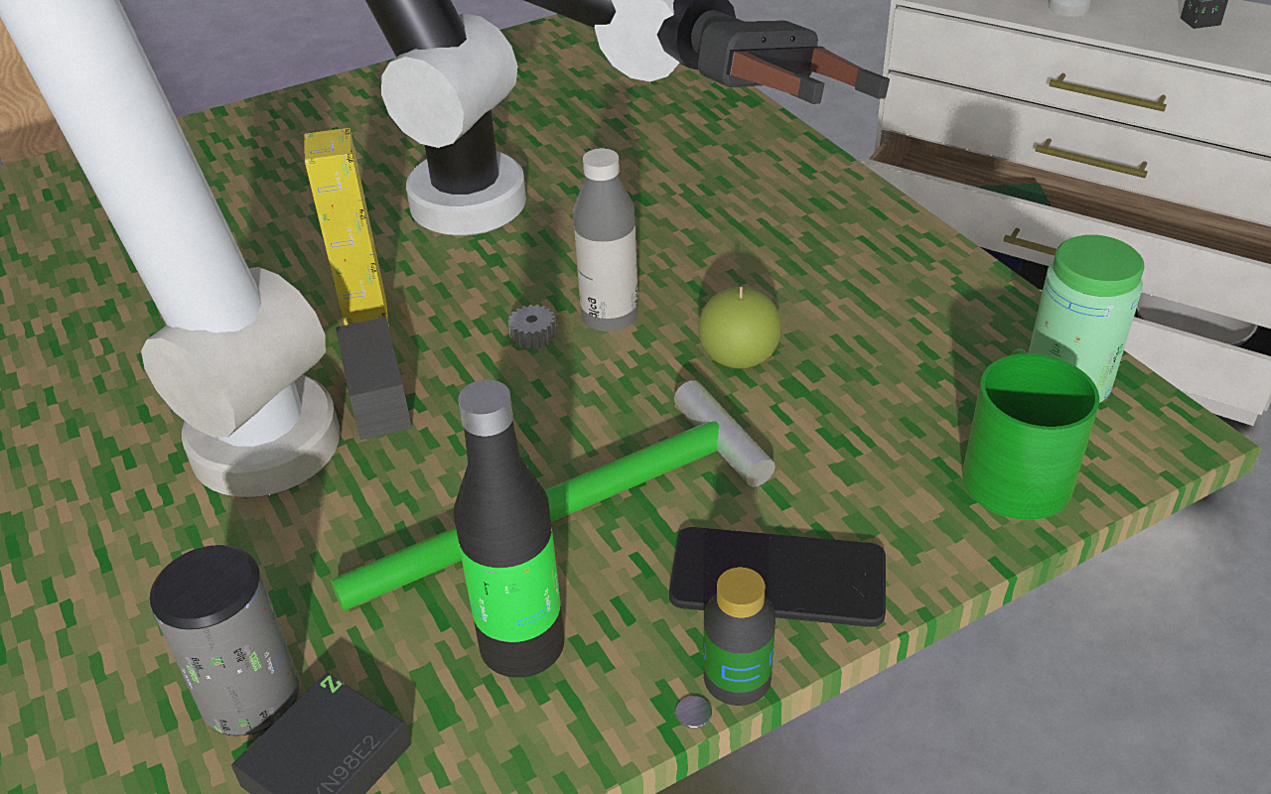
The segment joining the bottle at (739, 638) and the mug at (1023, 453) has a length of 27 centimeters.
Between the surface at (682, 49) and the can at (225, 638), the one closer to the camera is the can at (225, 638).
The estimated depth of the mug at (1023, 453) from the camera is 89 centimeters.
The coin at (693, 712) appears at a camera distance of 81 centimeters.
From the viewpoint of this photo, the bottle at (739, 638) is 77 centimeters away.
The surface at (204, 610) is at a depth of 74 centimeters.
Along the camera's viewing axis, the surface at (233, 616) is 74 centimeters out.
